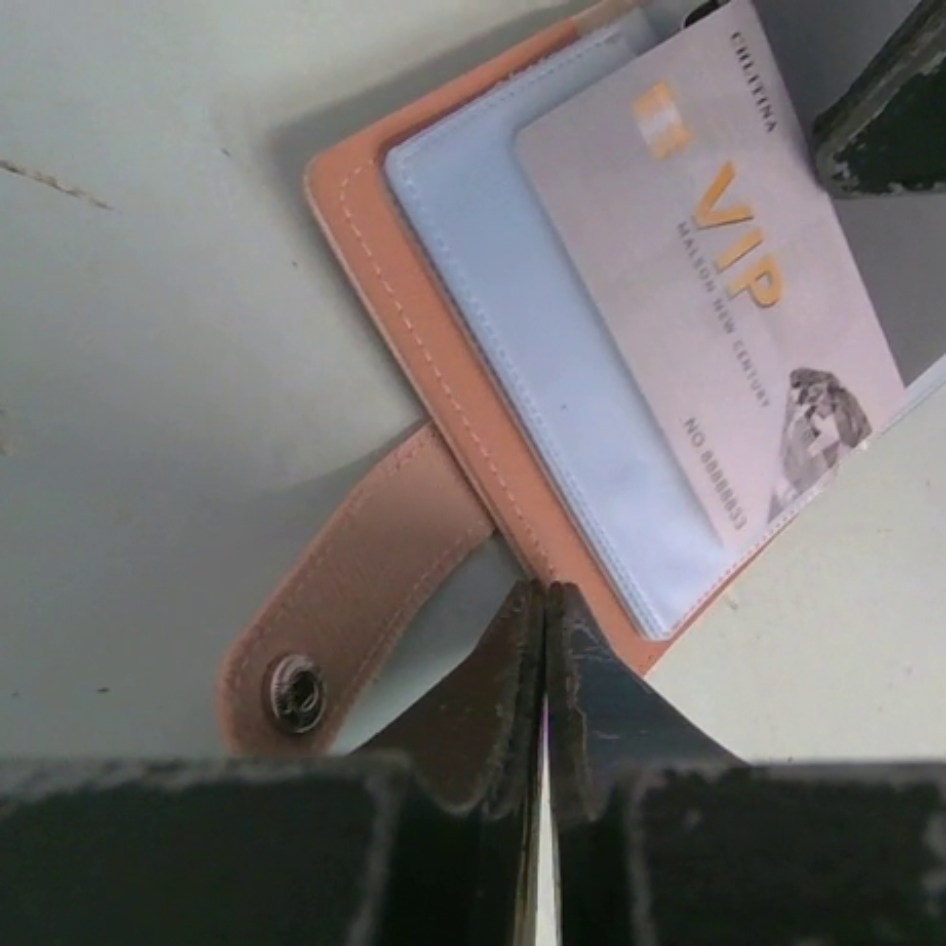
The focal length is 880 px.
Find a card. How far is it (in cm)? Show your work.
Location: (667, 159)
Edges: (626, 66), (835, 464)
Apparent size = sqrt((835 - 626)^2 + (464 - 66)^2) = 450 px
Actual size: about 8.4 cm
Distance = focal length * actual size / apparent size = 880 * 8.4 / 450 = 16.4 cm
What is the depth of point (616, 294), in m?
0.148
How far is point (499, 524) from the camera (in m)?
0.146
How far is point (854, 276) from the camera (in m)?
0.172
